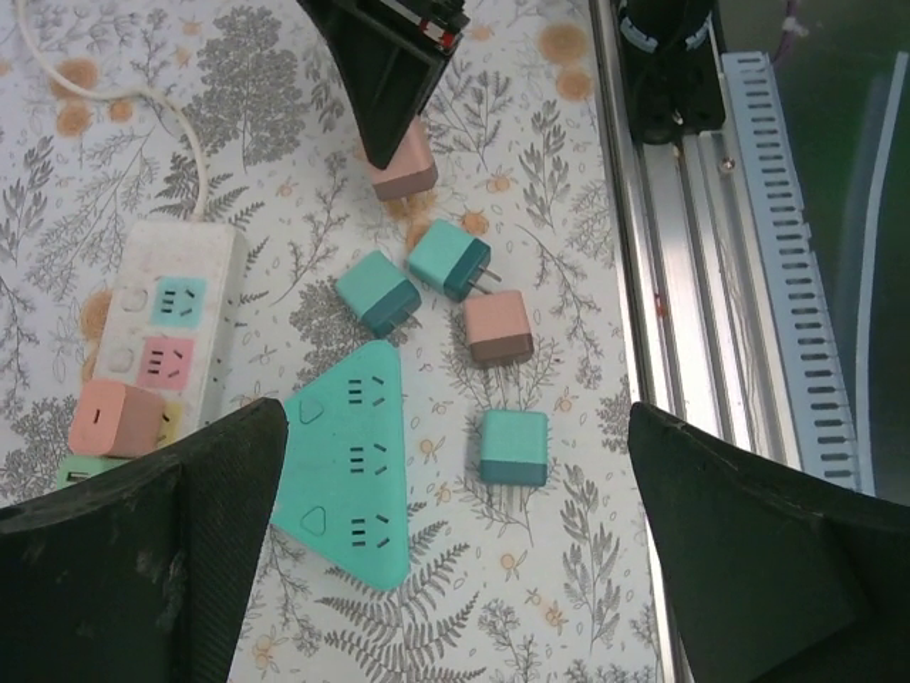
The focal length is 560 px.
Suppose the robot picks up the teal triangular socket block at (343, 490), then the white power strip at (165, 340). Which way does its hand move between the picks, left or right? Return JSON.
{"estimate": "left"}
Which half of the photo, left or right, would you crop off to keep the white power strip? Return JSON.
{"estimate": "right"}
